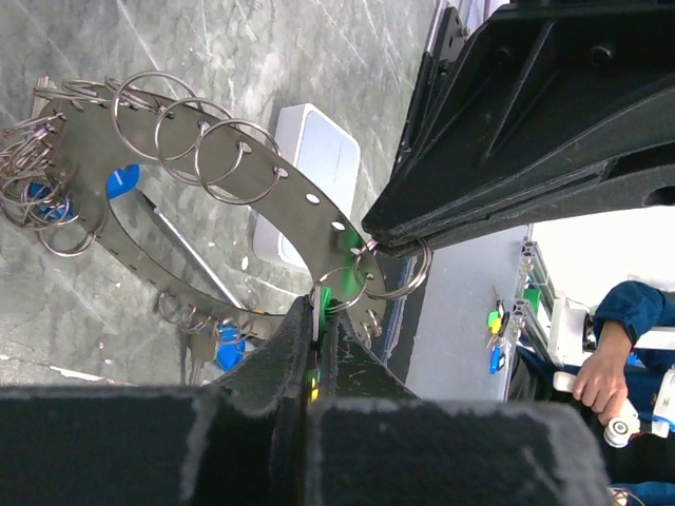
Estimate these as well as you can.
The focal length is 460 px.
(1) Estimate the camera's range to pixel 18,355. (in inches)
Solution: 7.3 in
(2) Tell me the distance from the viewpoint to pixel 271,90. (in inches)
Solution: 11.6 in
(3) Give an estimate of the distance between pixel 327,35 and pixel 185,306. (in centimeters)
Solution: 22.9 cm
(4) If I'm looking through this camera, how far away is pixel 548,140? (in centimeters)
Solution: 12.2 cm
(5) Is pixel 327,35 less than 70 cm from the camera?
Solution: Yes
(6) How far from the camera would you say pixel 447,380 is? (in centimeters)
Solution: 57.0 cm
